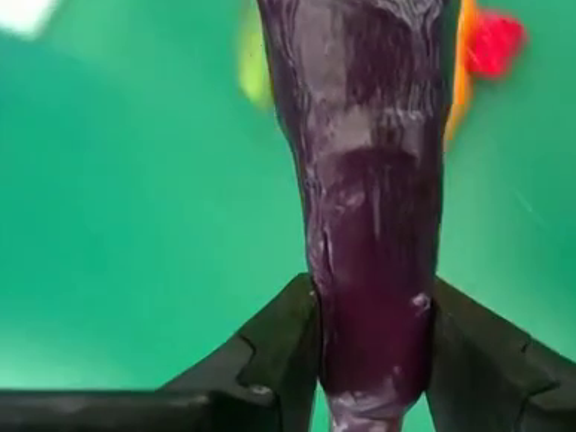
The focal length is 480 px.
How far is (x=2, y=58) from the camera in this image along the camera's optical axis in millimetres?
515

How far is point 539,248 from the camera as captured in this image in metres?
0.241

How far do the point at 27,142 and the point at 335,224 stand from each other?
0.480m

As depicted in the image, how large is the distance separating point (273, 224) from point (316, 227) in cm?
24.3

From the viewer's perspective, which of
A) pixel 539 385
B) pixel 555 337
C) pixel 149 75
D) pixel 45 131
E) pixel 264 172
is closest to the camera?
pixel 539 385

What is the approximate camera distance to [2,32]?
517mm

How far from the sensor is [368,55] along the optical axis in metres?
0.073

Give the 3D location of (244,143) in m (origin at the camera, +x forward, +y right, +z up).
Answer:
(0.344, -0.030, 0.051)

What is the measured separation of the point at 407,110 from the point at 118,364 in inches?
14.97

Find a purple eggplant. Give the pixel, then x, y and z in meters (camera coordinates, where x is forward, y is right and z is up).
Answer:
(357,115), at (0.076, 0.011, 0.016)

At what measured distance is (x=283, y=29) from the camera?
0.249 ft

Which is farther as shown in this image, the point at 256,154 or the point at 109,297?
the point at 109,297

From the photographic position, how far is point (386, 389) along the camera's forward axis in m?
0.090

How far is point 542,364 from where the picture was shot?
0.207ft

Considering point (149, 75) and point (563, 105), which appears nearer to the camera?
point (563, 105)

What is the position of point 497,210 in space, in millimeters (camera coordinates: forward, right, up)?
(253, 114, 3)

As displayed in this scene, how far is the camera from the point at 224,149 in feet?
1.159

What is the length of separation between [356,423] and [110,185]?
363mm
